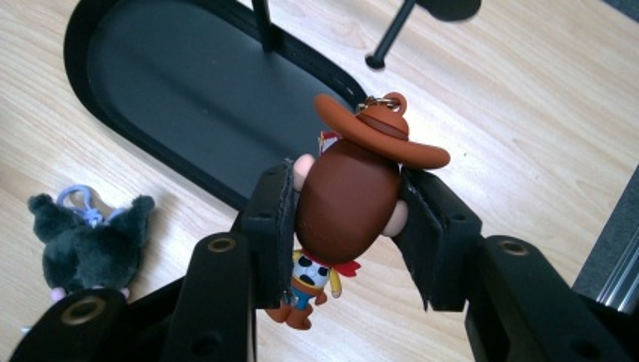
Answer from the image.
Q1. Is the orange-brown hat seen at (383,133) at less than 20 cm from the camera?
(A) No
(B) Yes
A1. (B) Yes

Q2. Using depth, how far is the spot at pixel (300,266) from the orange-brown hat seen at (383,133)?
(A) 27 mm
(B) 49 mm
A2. (B) 49 mm

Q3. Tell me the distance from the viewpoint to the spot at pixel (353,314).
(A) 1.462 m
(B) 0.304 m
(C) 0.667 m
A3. (B) 0.304 m

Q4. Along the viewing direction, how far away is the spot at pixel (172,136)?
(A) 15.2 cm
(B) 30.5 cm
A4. (B) 30.5 cm

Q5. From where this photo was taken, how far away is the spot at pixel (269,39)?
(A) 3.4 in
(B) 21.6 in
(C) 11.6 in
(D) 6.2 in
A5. (C) 11.6 in

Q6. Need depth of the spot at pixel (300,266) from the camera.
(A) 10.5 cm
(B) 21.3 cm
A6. (A) 10.5 cm

